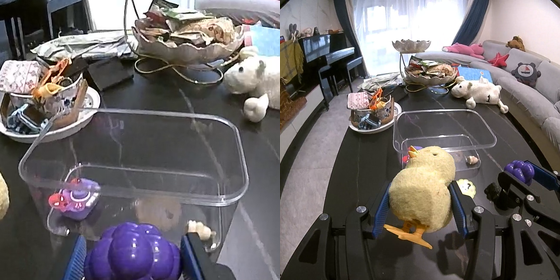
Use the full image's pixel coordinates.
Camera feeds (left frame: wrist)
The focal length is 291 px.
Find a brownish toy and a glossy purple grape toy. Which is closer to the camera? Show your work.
Brownish toy: pixel (159, 212), depth ≈ 27.4 cm
Glossy purple grape toy: pixel (133, 263), depth ≈ 9.6 cm
Comparison: 9.6 < 27.4
Closer: glossy purple grape toy
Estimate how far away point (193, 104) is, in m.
0.580
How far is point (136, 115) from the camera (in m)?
0.377
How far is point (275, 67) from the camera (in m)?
0.524
